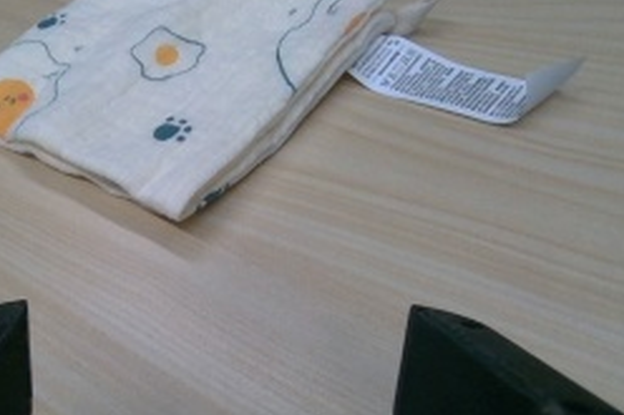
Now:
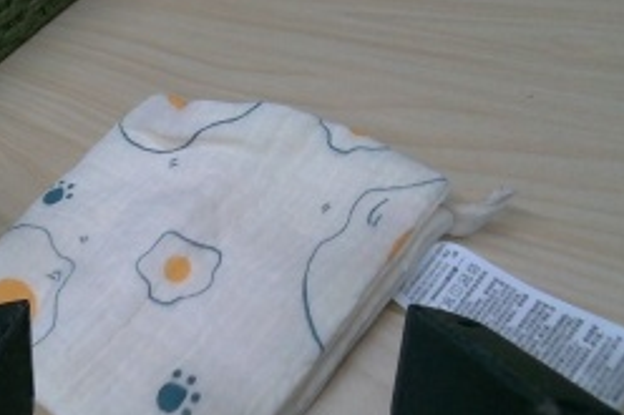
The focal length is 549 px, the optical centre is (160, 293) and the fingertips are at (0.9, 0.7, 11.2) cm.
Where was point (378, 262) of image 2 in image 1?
[338, 32]
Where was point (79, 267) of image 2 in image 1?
[75, 66]
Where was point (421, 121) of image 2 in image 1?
out of view
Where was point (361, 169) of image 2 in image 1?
out of view
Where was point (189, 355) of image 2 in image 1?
[180, 108]
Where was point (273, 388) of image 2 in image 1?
[254, 116]
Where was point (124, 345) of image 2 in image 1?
[121, 108]
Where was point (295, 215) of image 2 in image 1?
[267, 19]
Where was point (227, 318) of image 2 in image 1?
[211, 82]
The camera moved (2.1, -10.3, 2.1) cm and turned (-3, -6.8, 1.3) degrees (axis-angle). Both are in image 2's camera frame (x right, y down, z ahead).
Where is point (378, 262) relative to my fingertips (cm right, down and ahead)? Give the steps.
Same point in image 1: (338, 32)
Lens distortion: small
Without the rotation = (338, 32) rotated by (3, 6.8, -1.3) degrees = (413, -23)
Disparity in y = -23 - 262 = -285 px
Pixels from centre = -23 - 293 = -316 px
Depth = (focal length · move down - pixels from centre · move ahead) / disparity = (549 · (-10.3) - (-316) · 2.1) / (-285) = (-5654.7 - (-663.6)) / (-285) = -4991.1 / (-285) = 17.5 cm
Right of the camera = (x - centre x) · depth / focal length = (378 - 160) · 17.5 / 549 = 6.9 cm
Down from the camera = (y - centre y) · depth / focal length = (262 - 293) · 17.5 / 549 = -1.0 cm
Offset = (right, down, depth) - fingertips = (6.9, -1.0, 17.5) - (0.9, 0.7, 11.2) = (6.0, -1.7, 6.3) cm
Between the fingers? no
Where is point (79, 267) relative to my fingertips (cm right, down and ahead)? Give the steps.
Same point in image 1: (75, 66)
Lens distortion: small
Without the rotation = (75, 66) rotated by (3, 6.8, -1.3) degrees = (134, 36)
Disparity in y = 36 - 267 = -231 px
Pixels from centre = 36 - 293 = -257 px
Depth = (focal length · move down - pixels from centre · move ahead) / disparity = (549 · (-10.3) - (-257) · 2.1) / (-231) = (-5654.7 - (-539.7)) / (-231) = -5115 / (-231) = 22.1 cm
Right of the camera = (x - centre x) · depth / focal length = (79 - 160) · 22.1 / 549 = -3.3 cm
Down from the camera = (y - centre y) · depth / focal length = (267 - 293) · 22.1 / 549 = -1.0 cm
Offset = (right, down, depth) - fingertips = (-3.3, -1.0, 22.1) - (0.9, 0.7, 11.2) = (-4.2, -1.7, 10.9) cm
Between the fingers? no
